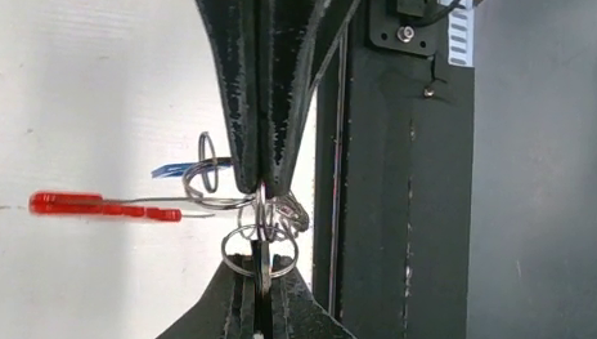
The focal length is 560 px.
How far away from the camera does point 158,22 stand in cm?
41.2

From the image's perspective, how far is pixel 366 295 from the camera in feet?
1.525

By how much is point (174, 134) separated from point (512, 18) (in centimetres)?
35.3

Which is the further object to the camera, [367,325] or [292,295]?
[367,325]

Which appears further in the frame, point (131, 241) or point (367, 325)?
point (367, 325)

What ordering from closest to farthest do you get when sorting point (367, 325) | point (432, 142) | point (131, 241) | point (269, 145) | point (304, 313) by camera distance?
point (304, 313) → point (269, 145) → point (131, 241) → point (367, 325) → point (432, 142)

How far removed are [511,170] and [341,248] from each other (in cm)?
19.5

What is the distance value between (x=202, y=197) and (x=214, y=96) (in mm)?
78

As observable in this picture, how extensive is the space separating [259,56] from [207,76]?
326 mm

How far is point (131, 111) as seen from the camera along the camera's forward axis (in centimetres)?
39.8

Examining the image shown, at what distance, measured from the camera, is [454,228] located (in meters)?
0.507

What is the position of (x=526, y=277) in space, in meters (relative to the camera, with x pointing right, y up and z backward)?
(0.218, -0.104, -0.540)

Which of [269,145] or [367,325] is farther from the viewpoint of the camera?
[367,325]

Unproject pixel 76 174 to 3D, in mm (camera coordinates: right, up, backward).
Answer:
(-154, -4, -379)

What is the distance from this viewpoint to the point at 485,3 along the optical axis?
1.785 ft

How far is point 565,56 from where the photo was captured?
22.93 inches

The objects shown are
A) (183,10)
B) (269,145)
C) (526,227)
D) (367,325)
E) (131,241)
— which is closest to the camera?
(269,145)

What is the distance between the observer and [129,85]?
1.310 ft

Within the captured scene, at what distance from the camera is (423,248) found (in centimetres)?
49.1

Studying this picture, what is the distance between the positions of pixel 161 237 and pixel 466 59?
1.056ft

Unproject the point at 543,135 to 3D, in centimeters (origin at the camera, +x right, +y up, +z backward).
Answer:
(24.0, 3.2, -56.3)

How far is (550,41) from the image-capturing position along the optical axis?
575mm

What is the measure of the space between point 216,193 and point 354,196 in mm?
119
